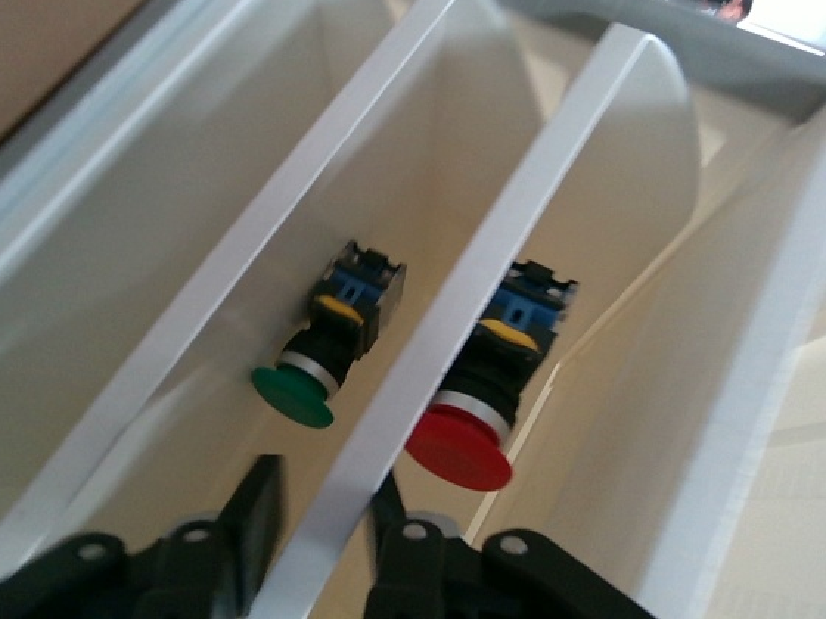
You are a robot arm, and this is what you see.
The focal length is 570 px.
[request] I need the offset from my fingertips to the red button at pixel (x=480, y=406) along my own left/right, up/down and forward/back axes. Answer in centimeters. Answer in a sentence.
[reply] Move 5.1cm to the right, 1.4cm up and 3.0cm forward.
